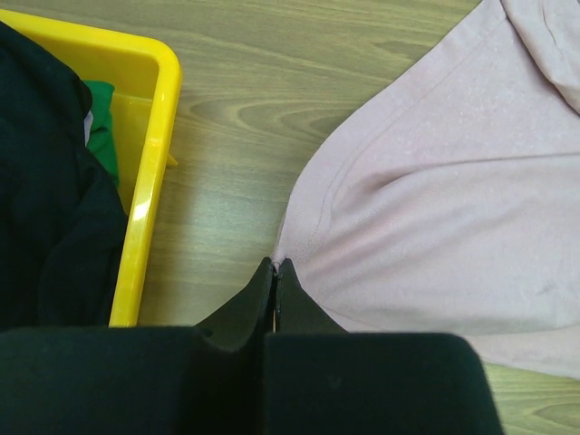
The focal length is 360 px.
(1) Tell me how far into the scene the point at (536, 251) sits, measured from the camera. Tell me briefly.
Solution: That's 0.290 metres.
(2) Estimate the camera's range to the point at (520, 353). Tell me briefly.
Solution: The point at (520, 353) sits about 0.282 metres away.
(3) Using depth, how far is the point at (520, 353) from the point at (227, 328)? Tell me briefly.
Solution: Around 0.297 metres.
